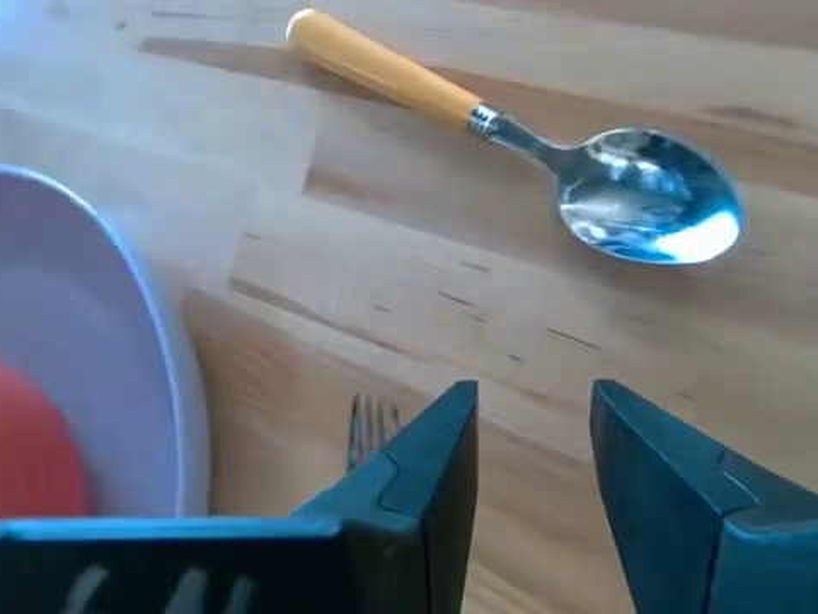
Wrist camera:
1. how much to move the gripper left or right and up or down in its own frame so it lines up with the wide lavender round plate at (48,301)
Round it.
Left by 23 cm; down by 4 cm.
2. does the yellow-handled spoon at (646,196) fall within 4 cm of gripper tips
No.
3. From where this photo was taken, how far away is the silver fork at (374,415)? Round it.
Roughly 21 cm.
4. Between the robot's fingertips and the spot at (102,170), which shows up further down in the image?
The robot's fingertips.
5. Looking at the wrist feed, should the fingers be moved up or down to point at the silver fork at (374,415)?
Down.
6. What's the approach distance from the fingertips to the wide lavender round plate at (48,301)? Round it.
Roughly 16 cm.
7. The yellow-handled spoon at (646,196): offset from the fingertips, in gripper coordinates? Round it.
Right by 4 cm; up by 3 cm; forward by 8 cm.
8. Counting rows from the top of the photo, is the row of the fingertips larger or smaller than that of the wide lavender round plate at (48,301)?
Larger.
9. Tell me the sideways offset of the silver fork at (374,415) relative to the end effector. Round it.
Left by 5 cm.
